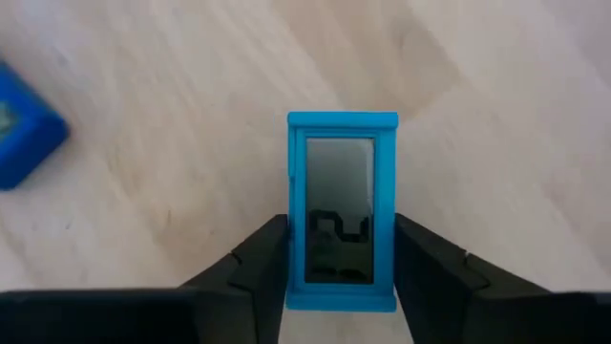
[request] Suppose a gust pushed the blue block seen at column 32, row 127 leftward in the camera's view. Would that bring it nearer to the blue clock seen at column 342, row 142 side to side?
[reply] No
[request] To move the blue block seen at column 32, row 127 onto the spot of the blue clock by the shortest path, which way does it go in the image, right or left?
[reply] Right
